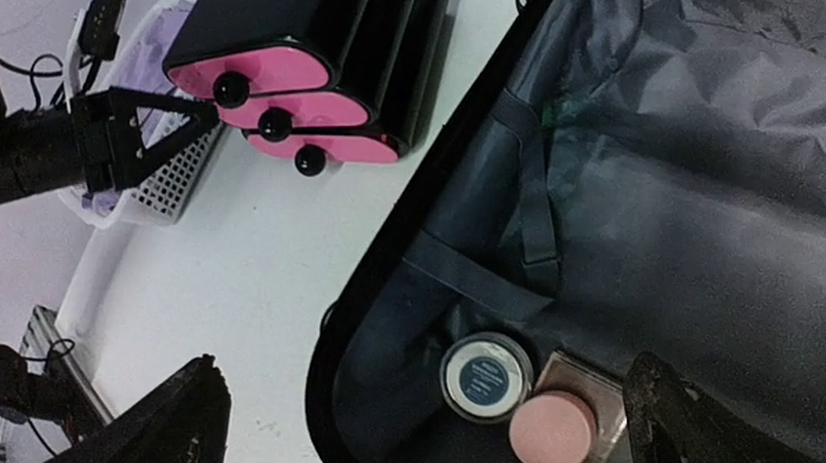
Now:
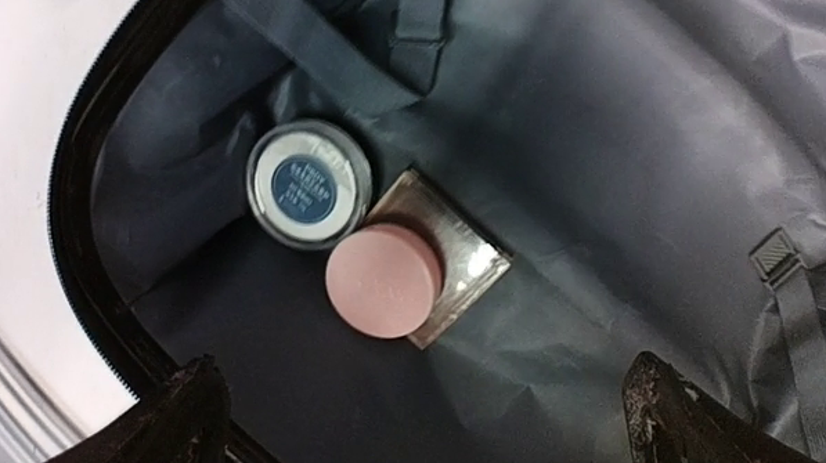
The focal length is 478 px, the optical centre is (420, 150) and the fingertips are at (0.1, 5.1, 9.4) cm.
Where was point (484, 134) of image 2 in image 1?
[605, 312]
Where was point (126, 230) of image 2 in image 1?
[360, 422]
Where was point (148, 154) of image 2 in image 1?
[370, 371]
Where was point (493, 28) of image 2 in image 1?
[592, 235]
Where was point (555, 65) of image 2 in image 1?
[643, 247]
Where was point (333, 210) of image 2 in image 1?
[508, 390]
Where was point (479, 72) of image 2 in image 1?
[591, 269]
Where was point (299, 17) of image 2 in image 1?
[458, 264]
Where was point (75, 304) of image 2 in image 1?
out of view
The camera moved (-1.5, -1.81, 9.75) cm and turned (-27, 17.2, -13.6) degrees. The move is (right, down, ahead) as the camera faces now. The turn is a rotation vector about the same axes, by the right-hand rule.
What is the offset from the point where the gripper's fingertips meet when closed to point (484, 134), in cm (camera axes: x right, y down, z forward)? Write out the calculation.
In image 1: (605, 312)
Lens distortion: too large to triangulate
Estimated depth ≈ 23.6 cm
Right of the camera = (x − centre x) × depth / focal length = (484 − 420) × 23.6 / 478 = 3.2 cm
Down from the camera = (y − centre y) × depth / focal length = (134 − 150) × 23.6 / 478 = -0.8 cm
Offset = (right, down, depth) − fingertips = (3.2, -0.8, 23.6) − (0.1, 5.1, 9.4) = (3.1, -5.9, 14.2) cm
Between the fingers? no
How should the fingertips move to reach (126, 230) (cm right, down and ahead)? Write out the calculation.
In image 1: (360, 422)
Lens distortion: too large to triangulate
Estimated depth ≈ 17.6 cm
Right of the camera ≈ -12.6 cm
Down from the camera ≈ 3.4 cm
Offset = (right, down, depth) − fingertips = (-12.6, 3.4, 17.6) − (0.1, 5.1, 9.4) = (-12.7, -1.7, 8.2) cm
Between the fingers? no
